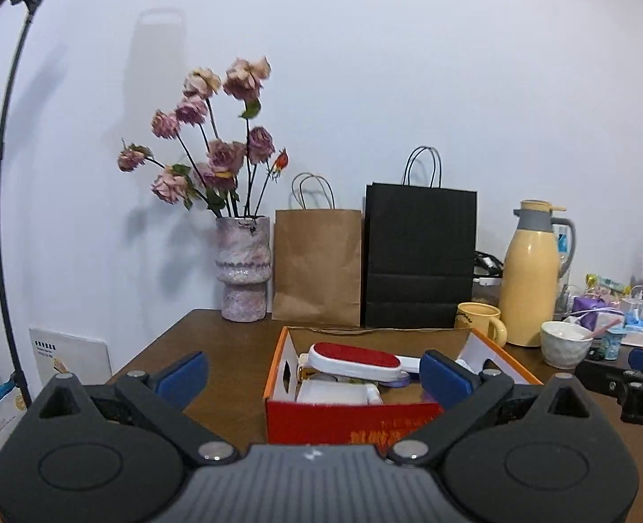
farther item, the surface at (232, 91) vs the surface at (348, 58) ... the surface at (348, 58)
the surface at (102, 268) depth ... 851 mm
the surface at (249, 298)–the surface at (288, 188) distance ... 283 mm
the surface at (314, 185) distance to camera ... 809 mm
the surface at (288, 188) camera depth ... 811 mm
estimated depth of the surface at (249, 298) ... 747 mm
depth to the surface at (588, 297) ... 651 mm
